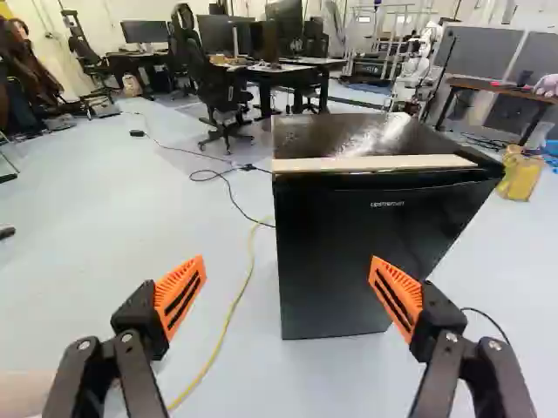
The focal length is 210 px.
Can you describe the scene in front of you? A black mini fridge with a light-coloured strip along its top front edge stands on a pale floor, between the orange fingers of a gripper. Cables run across the floor beside it. Behind it is a workspace with desks, monitors, office chairs and a white robot arm.
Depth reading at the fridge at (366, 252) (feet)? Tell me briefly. Maybe 1.8 ft.
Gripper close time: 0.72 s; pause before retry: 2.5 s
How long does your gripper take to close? My gripper takes 0.72 s to close.
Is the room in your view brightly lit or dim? Brightly lit
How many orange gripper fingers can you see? Two
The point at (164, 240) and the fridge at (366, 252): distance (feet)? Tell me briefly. roughly 4.2 ft
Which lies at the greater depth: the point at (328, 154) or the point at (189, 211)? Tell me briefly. Probably the point at (189, 211).
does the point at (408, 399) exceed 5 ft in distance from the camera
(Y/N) N.
